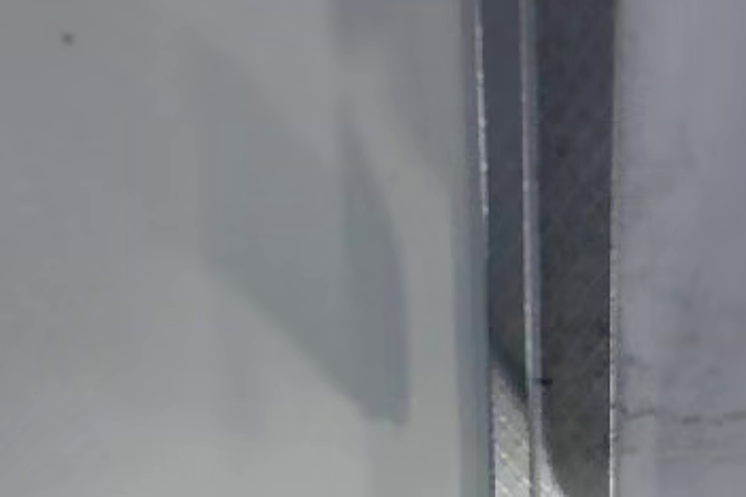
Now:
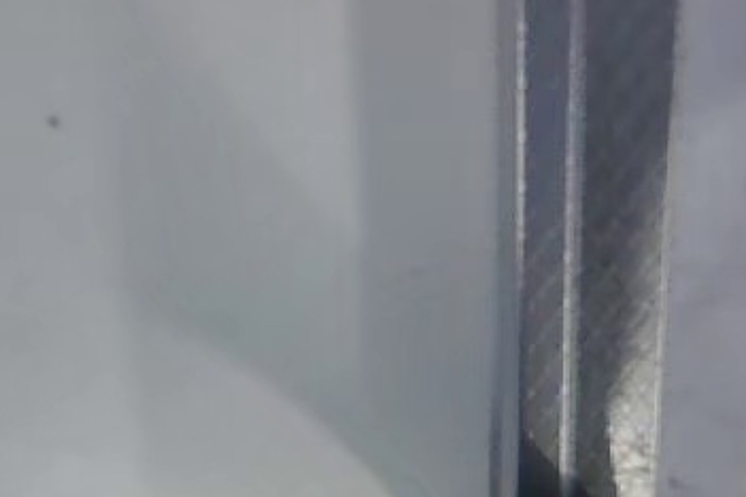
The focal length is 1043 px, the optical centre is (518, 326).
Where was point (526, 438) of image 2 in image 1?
[492, 312]
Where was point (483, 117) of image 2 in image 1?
[449, 26]
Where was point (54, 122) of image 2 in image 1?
[69, 34]
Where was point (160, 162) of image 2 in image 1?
[163, 70]
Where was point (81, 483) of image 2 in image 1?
[98, 369]
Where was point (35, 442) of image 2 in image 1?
[55, 331]
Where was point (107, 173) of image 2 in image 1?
[116, 80]
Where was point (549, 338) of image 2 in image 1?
[514, 227]
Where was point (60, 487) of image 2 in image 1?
[79, 373]
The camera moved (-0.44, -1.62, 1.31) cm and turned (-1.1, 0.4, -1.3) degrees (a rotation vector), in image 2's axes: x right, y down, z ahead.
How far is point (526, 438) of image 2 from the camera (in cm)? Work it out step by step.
Match in image 1: (492, 312)
Lens distortion: small
Without the rotation = (492, 312) rotated by (1.1, -0.4, 1.3) degrees = (485, 291)
Parallax in y = 291 - 438 = -147 px
Pixels from centre = 291 - 326 = -35 px
Depth = (focal length * move down - pixels from centre * move ahead) / parallax = (1043 * (-1.62) - (-35) * 1.31) / (-147) = (-1689.66 - (-45.85)) / (-147) = -1643.81 / (-147) = 11.2 cm
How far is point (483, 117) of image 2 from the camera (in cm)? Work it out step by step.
Match in image 1: (449, 26)
Lens distortion: small
Without the rotation = (449, 26) rotated by (1.1, -0.4, 1.3) degrees = (448, 2)
Parallax in y = 2 - 117 = -115 px
Pixels from centre = 2 - 326 = -324 px
Depth = (focal length * move down - pixels from centre * move ahead) / parallax = (1043 * (-1.62) - (-324) * 1.31) / (-115) = (-1689.66 - (-424.44)) / (-115) = -1265.22 / (-115) = 11.0 cm
